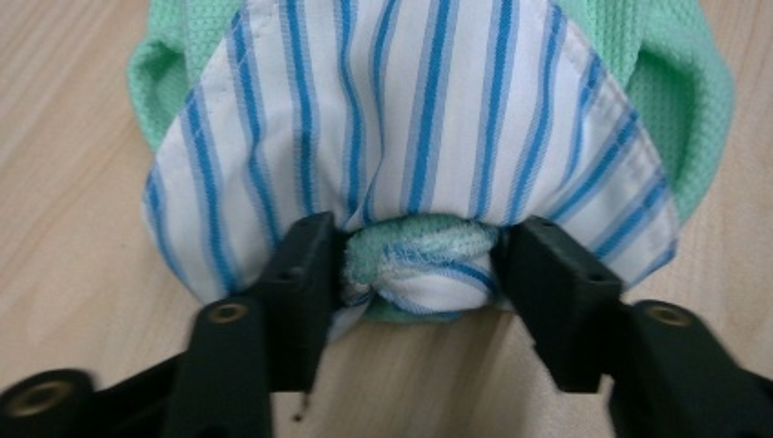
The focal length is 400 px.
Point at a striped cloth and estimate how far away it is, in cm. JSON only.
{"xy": [380, 110], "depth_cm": 8.4}
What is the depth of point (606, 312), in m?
0.067
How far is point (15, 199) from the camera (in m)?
0.123
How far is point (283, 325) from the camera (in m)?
0.068
